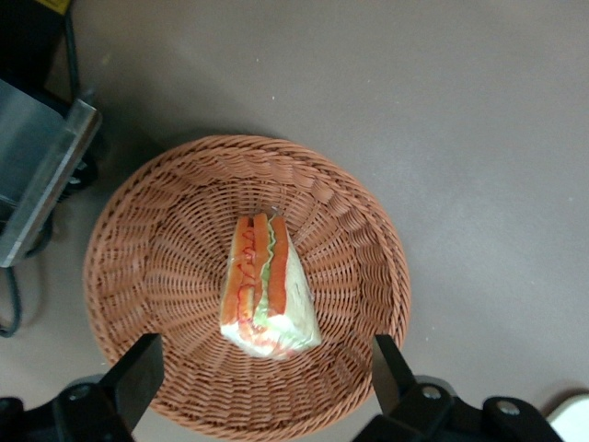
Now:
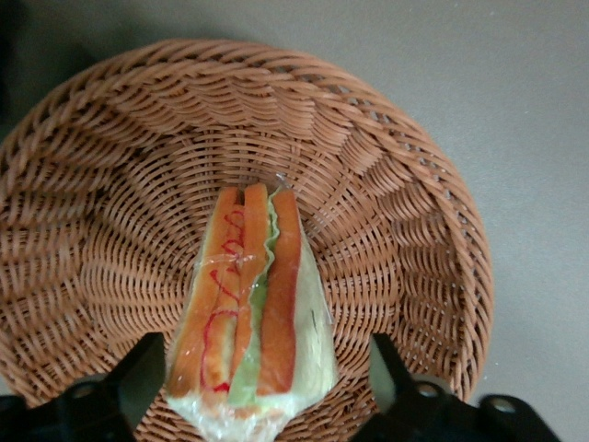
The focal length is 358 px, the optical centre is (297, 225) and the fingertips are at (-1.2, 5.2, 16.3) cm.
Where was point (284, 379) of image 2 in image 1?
[281, 309]
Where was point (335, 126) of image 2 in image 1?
[305, 177]
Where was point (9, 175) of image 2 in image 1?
[114, 216]
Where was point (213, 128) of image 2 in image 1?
[231, 180]
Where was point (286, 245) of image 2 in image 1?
[280, 247]
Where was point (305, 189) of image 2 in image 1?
[290, 215]
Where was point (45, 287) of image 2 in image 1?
[124, 288]
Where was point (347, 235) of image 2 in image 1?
[320, 242]
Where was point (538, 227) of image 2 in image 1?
[446, 230]
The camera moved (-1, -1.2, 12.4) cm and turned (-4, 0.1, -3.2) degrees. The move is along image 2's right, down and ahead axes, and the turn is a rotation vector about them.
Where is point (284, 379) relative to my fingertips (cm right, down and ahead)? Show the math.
Same point in image 1: (281, 309)
Lens distortion: small
Corrected for the turn = (281, 309) rotated by (4, -0.1, 3.2) degrees = (277, 282)
Parallax in y = 282 - 379 = -97 px
Pixels from centre = 282 - 225 = 57 px
Depth = (focal length * move down - pixels from centre * move ahead) / parallax = (358 * (-1.2) - 57 * 12.4) / (-97) = (-429.6 - 706.8) / (-97) = -1136.4 / (-97) = 11.7 cm
Right of the camera = (x - centre x) * depth / focal length = (284 - 297) * 11.7 / 358 = -0.4 cm
Down from the camera = (y - centre y) * depth / focal length = (379 - 225) * 11.7 / 358 = 5.0 cm
Offset = (right, down, depth) - fingertips = (-0.4, 5.0, 11.7) - (-1.2, 5.2, 16.3) = (0.8, -0.2, -4.6) cm
Between the fingers? maybe
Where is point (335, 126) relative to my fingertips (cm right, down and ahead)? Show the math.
Same point in image 1: (305, 177)
Lens distortion: small
Corrected for the turn = (305, 177) rotated by (4, -0.1, 3.2) degrees = (308, 152)
Parallax in x = 308 - 335 = -27 px
Pixels from centre = 308 - 297 = 11 px
Depth = (focal length * move right - pixels from centre * move ahead) / parallax = (358 * (-1) - 11 * 12.4) / (-27) = (-358 - 136.4) / (-27) = -494.4 / (-27) = 18.3 cm
Right of the camera = (x - centre x) * depth / focal length = (335 - 297) * 18.3 / 358 = 1.9 cm
Down from the camera = (y - centre y) * depth / focal length = (126 - 225) * 18.3 / 358 = -5.1 cm
Offset = (right, down, depth) - fingertips = (1.9, -5.1, 18.3) - (-1.2, 5.2, 16.3) = (3.1, -10.3, 2.0) cm
Between the fingers? no
